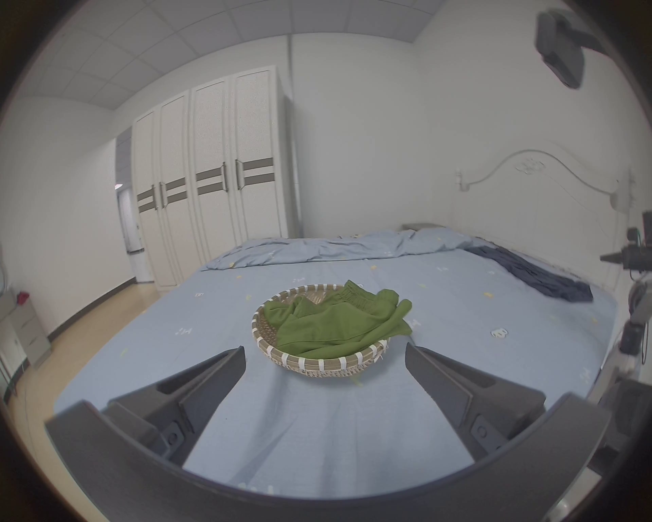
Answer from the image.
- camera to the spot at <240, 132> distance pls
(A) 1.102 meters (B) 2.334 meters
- A
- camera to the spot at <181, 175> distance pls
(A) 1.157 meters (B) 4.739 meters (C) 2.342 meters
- A
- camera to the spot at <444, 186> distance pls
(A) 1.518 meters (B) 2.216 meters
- A
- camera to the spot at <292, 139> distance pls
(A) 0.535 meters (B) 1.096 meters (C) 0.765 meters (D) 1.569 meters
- D
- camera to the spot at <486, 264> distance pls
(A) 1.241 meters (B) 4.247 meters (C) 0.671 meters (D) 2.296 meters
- C
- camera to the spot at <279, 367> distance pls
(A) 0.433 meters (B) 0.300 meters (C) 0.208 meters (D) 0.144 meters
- B
